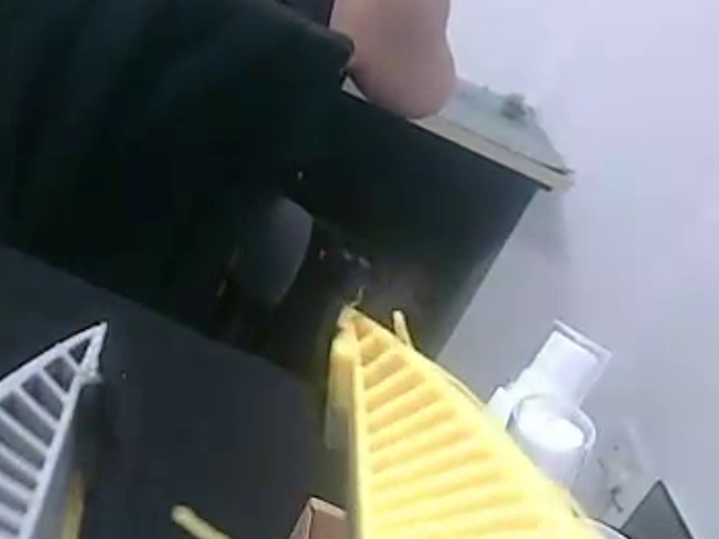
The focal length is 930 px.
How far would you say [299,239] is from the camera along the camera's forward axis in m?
0.911

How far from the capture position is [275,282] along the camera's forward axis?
0.883m

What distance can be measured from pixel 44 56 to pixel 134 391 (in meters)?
0.200

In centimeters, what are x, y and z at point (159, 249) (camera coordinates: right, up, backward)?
(-12.8, 1.2, -59.3)

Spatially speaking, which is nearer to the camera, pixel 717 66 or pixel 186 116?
pixel 186 116

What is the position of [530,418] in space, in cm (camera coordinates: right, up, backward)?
(4.4, -3.9, -26.2)

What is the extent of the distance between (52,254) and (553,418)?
0.366 m

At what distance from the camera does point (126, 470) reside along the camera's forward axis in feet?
1.176

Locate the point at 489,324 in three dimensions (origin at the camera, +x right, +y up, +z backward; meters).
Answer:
(0.237, -0.099, -1.825)

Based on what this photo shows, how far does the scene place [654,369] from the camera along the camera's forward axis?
161.9 centimetres

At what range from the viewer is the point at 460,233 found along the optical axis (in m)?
1.691

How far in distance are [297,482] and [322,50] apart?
0.852 ft

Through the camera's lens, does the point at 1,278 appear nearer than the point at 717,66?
Yes

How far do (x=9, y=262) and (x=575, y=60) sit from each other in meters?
1.462

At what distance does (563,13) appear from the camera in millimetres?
1728

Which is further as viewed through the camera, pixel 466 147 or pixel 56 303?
pixel 466 147

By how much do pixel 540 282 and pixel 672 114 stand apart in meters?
0.369

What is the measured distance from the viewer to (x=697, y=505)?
4.517 ft

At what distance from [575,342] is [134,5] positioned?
1.044 feet

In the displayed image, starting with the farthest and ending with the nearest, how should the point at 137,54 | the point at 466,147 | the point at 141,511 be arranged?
the point at 466,147 > the point at 137,54 > the point at 141,511

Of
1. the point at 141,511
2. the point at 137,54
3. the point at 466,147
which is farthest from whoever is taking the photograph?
the point at 466,147

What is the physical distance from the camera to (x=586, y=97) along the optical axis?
5.704 feet

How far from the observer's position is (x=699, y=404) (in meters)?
1.470
